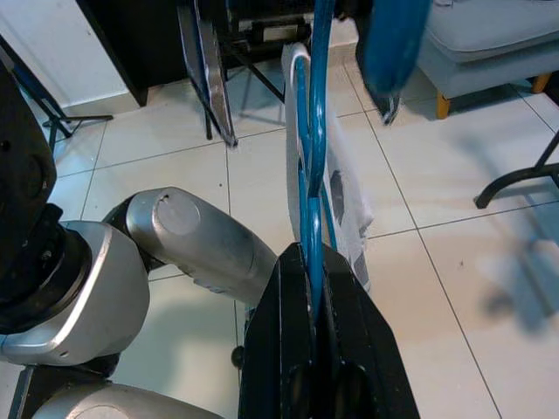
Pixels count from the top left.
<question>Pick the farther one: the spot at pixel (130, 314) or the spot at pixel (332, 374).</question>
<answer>spot at pixel (130, 314)</answer>
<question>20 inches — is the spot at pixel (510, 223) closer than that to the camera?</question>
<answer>no</answer>
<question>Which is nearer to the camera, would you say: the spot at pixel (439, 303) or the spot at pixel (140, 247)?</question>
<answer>spot at pixel (140, 247)</answer>
